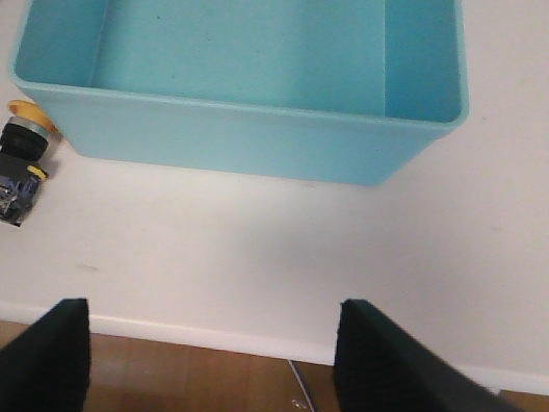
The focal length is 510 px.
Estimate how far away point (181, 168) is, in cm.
36.8
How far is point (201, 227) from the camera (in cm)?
35.5
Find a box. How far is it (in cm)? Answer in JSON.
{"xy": [325, 78], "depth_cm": 38.5}
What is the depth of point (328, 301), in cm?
33.9
